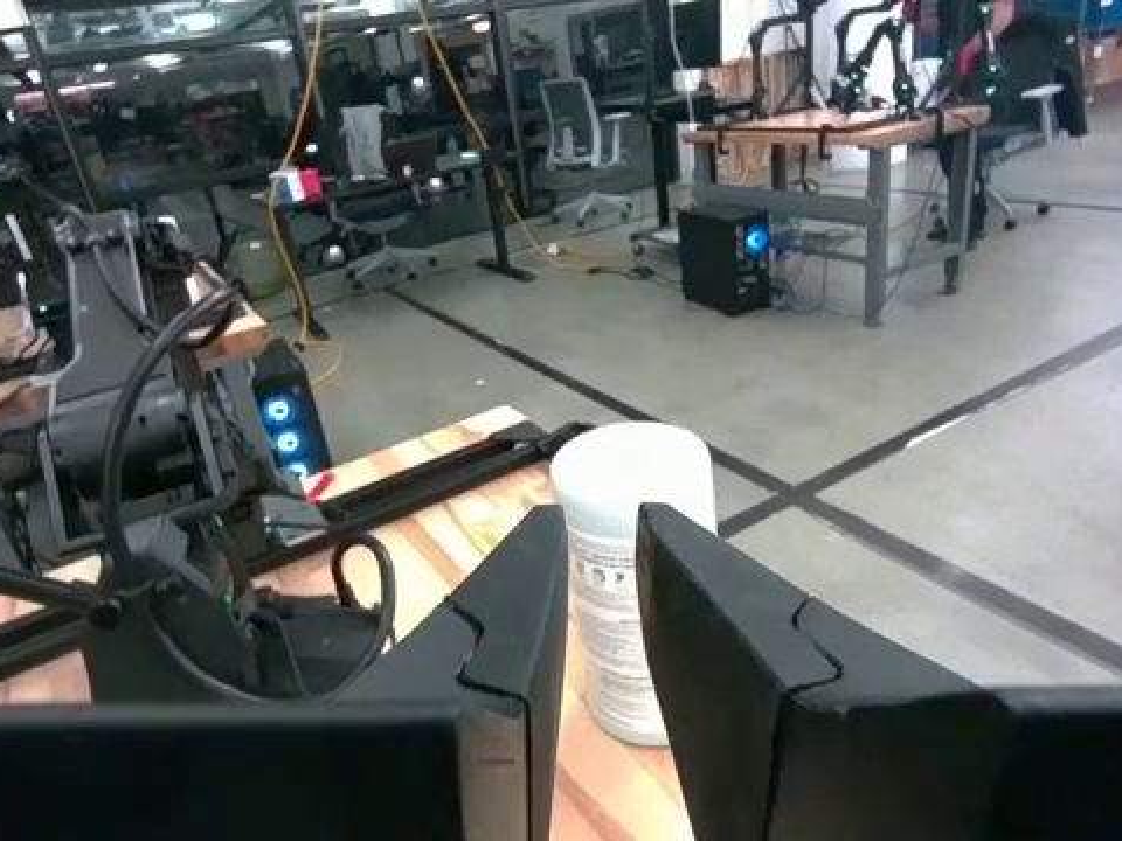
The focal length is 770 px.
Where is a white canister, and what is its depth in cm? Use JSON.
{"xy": [629, 466], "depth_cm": 49.7}
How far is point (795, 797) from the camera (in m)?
0.06
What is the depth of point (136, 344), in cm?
41.8
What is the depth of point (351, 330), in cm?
433.8
